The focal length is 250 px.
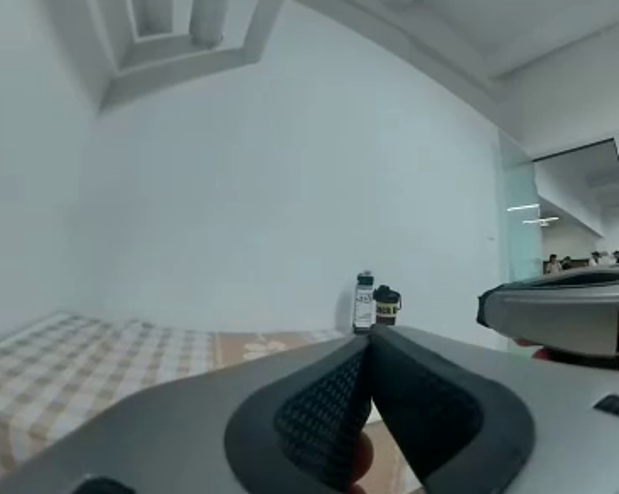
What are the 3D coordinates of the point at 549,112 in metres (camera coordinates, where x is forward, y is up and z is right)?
(1.605, 1.330, 2.405)

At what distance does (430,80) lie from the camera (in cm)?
139.7

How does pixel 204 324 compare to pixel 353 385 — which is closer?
pixel 353 385

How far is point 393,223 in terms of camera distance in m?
1.233

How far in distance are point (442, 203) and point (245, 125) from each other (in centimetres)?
118.1

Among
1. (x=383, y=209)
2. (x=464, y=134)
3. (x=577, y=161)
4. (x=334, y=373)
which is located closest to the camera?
(x=334, y=373)

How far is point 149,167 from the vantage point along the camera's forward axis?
0.852 meters

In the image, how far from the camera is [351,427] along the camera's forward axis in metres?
0.091

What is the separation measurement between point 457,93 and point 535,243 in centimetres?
170.0

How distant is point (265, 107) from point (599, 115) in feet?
9.426

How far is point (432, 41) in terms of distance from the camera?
5.225 ft

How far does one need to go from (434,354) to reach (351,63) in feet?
4.908

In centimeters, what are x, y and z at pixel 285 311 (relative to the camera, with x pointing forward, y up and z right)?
(102.6, -25.1, -9.5)

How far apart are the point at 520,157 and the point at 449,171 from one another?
1.276 meters

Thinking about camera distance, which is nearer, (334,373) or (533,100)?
(334,373)

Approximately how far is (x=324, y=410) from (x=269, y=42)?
1366mm

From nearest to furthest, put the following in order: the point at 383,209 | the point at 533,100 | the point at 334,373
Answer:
the point at 334,373, the point at 383,209, the point at 533,100

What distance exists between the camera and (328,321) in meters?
1.093

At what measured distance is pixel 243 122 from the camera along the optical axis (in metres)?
0.963

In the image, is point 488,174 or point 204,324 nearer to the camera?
point 204,324

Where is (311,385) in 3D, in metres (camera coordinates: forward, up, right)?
(0.072, -0.040, -0.001)

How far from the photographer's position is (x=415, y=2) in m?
1.501

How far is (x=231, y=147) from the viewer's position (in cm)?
95.3
